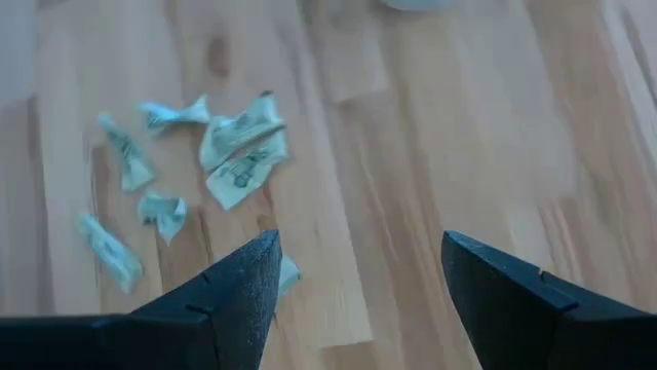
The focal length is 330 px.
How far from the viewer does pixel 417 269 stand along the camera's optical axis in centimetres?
19.2

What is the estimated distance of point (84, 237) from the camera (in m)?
0.240

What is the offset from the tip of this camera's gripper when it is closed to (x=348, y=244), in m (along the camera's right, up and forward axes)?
(-0.003, -0.016, 0.092)

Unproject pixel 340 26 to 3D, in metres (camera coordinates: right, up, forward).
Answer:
(0.003, 0.105, 0.218)

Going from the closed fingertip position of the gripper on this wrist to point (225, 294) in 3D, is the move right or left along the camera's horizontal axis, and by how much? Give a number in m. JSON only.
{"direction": "left", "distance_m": 0.032}

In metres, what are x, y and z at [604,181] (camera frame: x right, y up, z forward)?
(0.144, 0.003, 0.177)

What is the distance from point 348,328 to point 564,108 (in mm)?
176

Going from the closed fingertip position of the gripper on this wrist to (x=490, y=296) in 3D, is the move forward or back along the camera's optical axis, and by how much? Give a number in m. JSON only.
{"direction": "back", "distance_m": 0.030}

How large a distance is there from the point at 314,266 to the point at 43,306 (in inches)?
8.17

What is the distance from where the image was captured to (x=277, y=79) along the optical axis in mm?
222

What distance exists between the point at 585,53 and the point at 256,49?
7.92 inches

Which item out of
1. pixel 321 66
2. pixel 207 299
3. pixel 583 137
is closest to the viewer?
pixel 207 299

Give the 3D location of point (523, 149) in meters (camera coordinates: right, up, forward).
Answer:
(0.106, 0.021, 0.187)

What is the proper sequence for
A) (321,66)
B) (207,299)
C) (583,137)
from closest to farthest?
1. (207,299)
2. (583,137)
3. (321,66)

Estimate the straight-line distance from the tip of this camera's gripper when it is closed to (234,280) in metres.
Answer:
0.050

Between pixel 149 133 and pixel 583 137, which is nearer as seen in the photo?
pixel 583 137

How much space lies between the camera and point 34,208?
25.2 cm

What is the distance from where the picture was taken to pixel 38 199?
0.826 ft

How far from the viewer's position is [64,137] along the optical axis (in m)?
0.253

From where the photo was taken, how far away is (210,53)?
0.235 meters

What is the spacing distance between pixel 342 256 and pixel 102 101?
8.50 inches

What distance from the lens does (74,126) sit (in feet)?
0.828

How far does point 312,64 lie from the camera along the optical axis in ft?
0.717

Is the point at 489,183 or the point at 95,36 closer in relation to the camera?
the point at 489,183

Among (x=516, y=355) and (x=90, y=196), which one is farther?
(x=90, y=196)

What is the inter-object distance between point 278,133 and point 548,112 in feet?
0.523

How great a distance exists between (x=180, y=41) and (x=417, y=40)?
0.169 meters
